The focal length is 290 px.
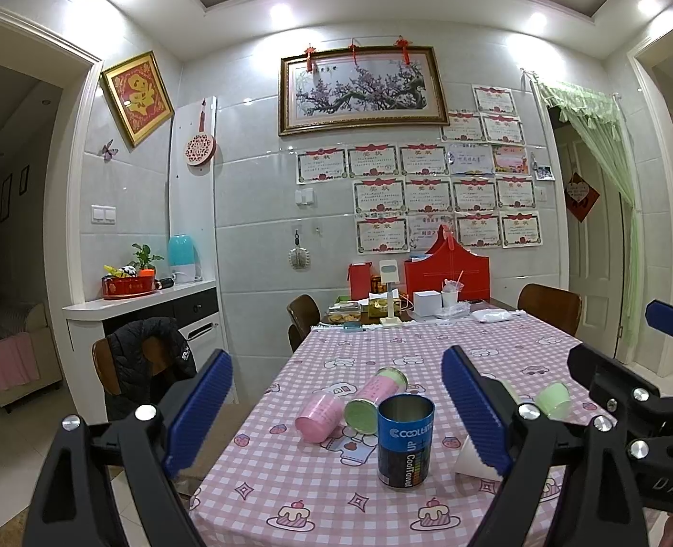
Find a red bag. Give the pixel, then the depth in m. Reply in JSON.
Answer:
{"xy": [448, 272], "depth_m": 1.314}

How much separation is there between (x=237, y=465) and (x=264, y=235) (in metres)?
1.39

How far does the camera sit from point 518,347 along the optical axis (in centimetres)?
67.1

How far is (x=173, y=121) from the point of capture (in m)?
1.59

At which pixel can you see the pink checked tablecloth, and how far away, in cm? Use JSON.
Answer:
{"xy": [333, 516], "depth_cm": 24.9}

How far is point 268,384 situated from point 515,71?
2597mm

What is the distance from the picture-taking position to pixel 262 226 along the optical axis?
5.293 ft

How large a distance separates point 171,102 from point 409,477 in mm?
2245

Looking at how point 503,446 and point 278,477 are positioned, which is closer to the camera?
point 503,446

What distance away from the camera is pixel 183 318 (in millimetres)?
1312

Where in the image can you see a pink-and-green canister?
[374,399]

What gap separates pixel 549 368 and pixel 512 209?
1.20 m

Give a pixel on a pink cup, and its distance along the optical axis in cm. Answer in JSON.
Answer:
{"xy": [318, 415], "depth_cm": 40.3}

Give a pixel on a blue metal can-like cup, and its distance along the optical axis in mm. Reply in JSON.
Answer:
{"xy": [405, 442], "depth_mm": 274}

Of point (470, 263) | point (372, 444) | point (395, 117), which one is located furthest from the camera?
point (395, 117)

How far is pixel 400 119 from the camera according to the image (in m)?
1.45

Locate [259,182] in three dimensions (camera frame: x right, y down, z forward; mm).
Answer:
(-441, -522, 1592)

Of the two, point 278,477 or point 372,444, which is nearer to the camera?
point 278,477

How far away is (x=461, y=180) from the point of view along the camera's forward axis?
4.782ft

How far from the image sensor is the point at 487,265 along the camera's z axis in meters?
1.29

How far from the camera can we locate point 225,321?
1.70 metres

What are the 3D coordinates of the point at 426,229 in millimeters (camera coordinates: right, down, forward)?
(479, -234, 1508)
